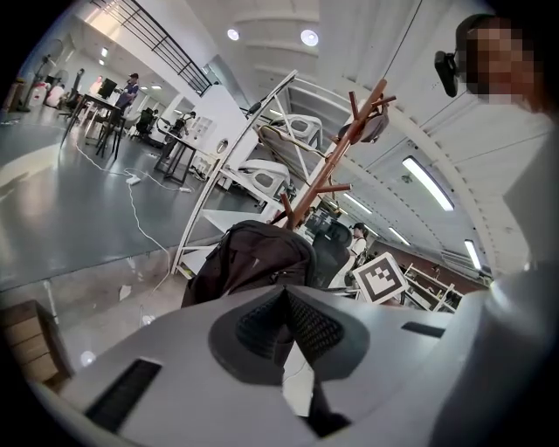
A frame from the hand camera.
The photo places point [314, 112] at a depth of 92.6 centimetres.
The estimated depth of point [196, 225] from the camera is 138.1 centimetres.
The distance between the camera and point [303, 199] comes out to 38.1 centimetres.
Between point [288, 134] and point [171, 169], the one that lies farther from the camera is point [171, 169].
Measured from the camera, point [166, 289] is 79.6 centimetres away.
